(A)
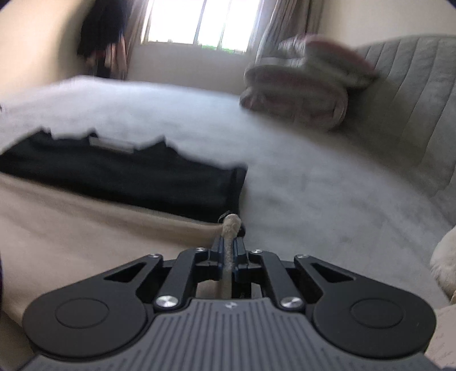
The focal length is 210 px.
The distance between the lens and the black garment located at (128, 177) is 21.0 cm.
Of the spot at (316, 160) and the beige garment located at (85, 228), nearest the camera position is the beige garment located at (85, 228).
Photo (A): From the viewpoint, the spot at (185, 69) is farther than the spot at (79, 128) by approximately 171.6 cm.
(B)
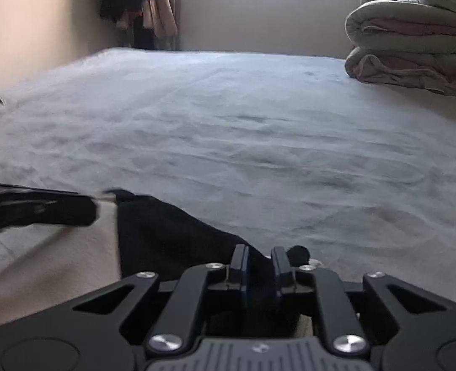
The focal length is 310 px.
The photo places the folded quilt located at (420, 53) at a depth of 72.1 cm.
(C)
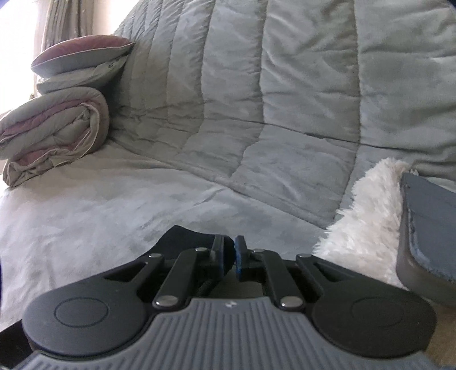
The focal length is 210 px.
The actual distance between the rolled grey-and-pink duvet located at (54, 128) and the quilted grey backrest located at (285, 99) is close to 71.2 cm.
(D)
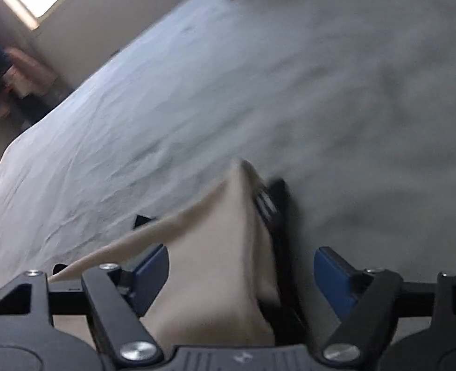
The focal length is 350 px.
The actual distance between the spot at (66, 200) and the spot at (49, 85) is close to 211.8 cm.
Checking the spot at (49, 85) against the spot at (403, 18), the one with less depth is the spot at (403, 18).
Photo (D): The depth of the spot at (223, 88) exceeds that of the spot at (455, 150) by 24.4 cm.
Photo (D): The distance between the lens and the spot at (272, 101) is 33.2 cm.
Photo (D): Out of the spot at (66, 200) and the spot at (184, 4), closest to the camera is the spot at (66, 200).
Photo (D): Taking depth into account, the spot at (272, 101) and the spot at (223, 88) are 10.8 cm apart.
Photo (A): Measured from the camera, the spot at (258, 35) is 184.9 cm away.
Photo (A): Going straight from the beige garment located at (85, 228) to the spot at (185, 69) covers 239.9 cm.
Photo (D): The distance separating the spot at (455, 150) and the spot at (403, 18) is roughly 18.7 cm.
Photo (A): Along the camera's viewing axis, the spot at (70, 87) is 92.8 cm out.
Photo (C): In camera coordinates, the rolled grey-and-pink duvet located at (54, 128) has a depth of 50.9 cm.
